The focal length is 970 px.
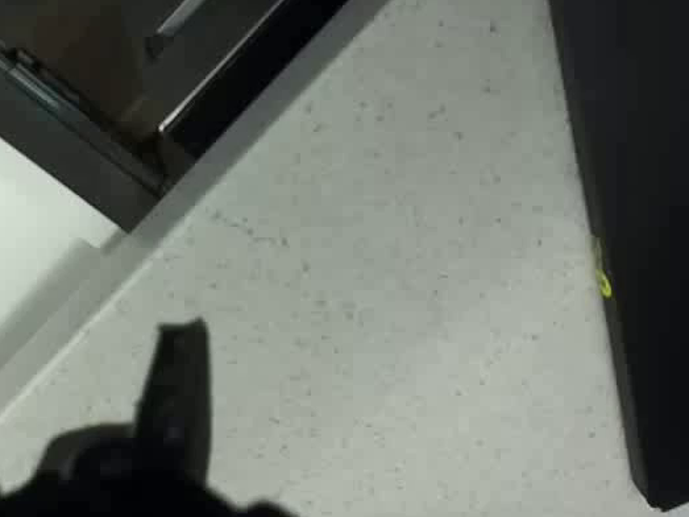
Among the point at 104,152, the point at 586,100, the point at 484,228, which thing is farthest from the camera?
the point at 104,152

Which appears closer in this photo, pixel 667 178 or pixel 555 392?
pixel 667 178

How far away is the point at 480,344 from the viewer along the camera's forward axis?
0.376 meters

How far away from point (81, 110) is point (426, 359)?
0.209 meters

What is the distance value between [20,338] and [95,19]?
28.93 inches

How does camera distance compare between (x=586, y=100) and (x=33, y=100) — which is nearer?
(x=586, y=100)

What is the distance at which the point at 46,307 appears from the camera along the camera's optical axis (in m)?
0.492

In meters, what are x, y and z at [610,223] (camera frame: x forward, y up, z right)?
(0.351, 0.013, 0.094)

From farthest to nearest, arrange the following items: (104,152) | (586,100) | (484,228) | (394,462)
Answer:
(104,152) → (394,462) → (484,228) → (586,100)

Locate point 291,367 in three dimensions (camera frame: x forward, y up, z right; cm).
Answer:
(35.9, -4.0, -2.0)

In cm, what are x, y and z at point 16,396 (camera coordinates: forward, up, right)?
(33.6, -4.9, -11.6)

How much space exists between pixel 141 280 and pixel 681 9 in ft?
0.645

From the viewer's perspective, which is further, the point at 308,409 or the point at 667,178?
the point at 308,409

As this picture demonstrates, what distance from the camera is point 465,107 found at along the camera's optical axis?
332mm

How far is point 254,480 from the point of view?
0.377 metres

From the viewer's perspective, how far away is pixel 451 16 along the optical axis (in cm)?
31.7

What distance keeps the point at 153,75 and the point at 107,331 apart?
0.146 m

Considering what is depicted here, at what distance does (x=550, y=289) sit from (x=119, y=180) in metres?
0.190

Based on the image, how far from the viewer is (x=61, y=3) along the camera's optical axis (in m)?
1.115

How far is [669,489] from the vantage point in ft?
1.365

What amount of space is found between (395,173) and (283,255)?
1.89 inches

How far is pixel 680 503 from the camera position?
421 mm

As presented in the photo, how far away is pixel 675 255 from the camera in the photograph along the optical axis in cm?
35.8
